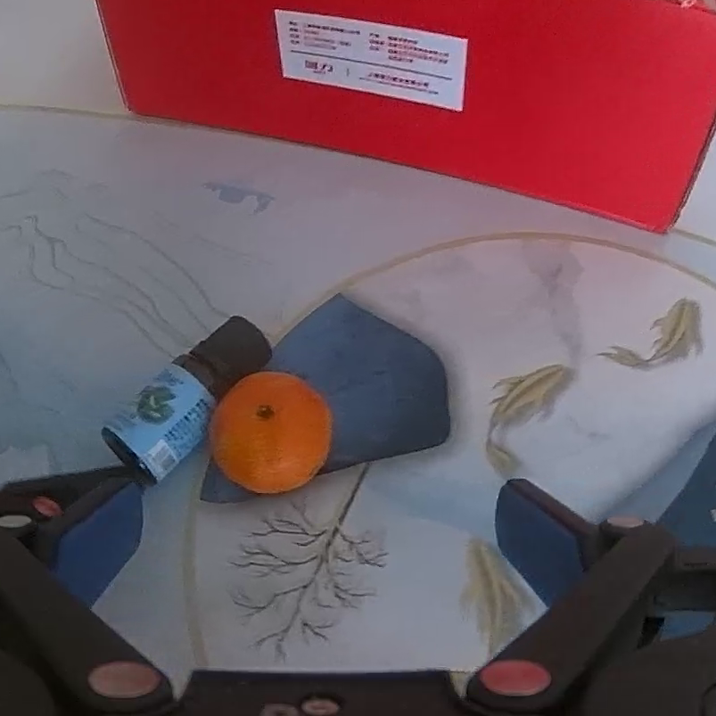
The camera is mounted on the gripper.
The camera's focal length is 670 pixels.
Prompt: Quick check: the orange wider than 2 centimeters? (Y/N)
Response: Y

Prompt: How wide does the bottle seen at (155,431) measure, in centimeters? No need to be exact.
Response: 2 centimeters

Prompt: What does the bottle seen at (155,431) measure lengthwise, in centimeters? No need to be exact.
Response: 6 centimeters

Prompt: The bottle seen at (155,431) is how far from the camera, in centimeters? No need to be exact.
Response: 20 centimeters

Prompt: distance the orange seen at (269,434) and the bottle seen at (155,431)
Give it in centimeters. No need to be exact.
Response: 4 centimeters

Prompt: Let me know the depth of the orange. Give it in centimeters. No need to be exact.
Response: 19 centimeters

